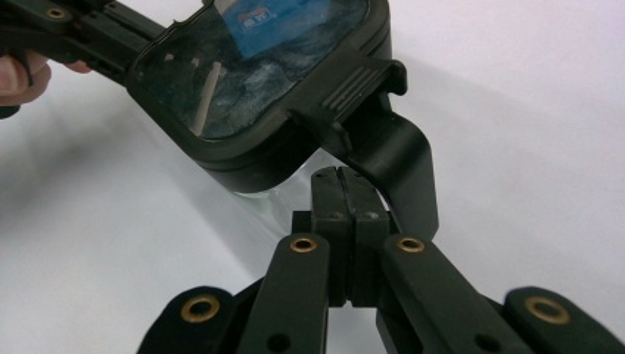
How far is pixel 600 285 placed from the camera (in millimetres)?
117

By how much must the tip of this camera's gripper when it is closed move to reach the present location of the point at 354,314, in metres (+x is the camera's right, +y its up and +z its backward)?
(0.009, -0.052, -0.023)

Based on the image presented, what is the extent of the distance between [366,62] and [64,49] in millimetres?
145

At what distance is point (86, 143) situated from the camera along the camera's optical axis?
24.5 centimetres

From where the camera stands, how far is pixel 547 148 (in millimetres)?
146

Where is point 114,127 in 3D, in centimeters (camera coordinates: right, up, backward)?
(-15.2, 3.8, -24.5)

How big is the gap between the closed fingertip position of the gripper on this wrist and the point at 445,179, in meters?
0.068

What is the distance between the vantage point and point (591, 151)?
5.52 inches

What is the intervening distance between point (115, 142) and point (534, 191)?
263 mm

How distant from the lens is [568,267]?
122 millimetres

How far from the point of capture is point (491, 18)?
0.194 m

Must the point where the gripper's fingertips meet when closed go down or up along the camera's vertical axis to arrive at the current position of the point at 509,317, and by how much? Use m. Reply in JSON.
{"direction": "down", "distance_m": 0.018}

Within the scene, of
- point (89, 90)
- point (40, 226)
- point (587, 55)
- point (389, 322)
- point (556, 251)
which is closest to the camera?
point (389, 322)

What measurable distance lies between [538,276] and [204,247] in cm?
15.4

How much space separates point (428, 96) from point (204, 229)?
0.145m

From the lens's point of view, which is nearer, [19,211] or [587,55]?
[587,55]

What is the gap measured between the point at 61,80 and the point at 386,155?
1.143 feet

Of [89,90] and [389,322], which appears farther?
[89,90]

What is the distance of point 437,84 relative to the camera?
7.12 inches

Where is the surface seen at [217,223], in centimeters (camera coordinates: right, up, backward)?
(-5.2, -2.6, -17.7)

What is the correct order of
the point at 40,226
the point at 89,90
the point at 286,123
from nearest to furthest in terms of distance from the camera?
the point at 286,123
the point at 40,226
the point at 89,90

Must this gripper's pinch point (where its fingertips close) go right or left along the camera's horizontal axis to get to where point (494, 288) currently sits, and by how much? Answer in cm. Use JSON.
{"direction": "right", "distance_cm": 6.3}

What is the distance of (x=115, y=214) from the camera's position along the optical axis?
0.658ft

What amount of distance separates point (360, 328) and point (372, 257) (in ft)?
0.233

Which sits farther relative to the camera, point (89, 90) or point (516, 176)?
point (89, 90)

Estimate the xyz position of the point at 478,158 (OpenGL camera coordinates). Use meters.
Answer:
(0.080, 0.009, -0.153)

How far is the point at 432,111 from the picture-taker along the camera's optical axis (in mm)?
173
